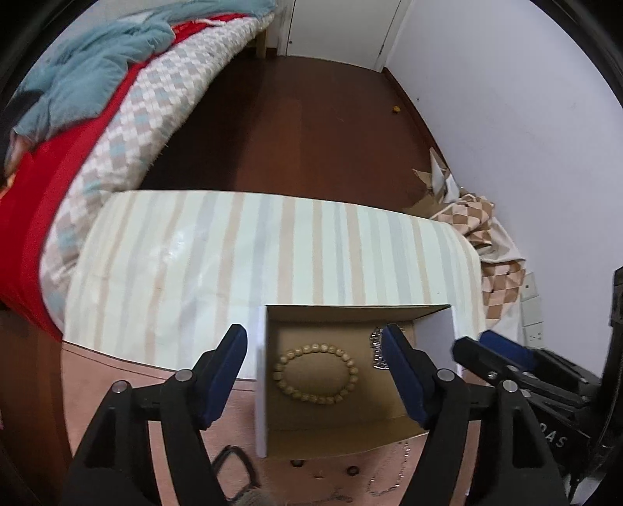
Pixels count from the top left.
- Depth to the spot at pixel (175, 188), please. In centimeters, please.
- Approximately 77 centimeters.
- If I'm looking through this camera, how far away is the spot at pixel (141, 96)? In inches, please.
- 12 inches.
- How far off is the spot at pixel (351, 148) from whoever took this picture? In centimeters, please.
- It's roughly 102 centimeters from the lens.
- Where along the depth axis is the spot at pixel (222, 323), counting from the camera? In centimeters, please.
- Close to 22 centimeters.
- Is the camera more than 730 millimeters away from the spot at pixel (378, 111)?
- Yes.
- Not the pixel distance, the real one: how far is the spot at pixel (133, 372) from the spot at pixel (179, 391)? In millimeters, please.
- About 202 millimeters.
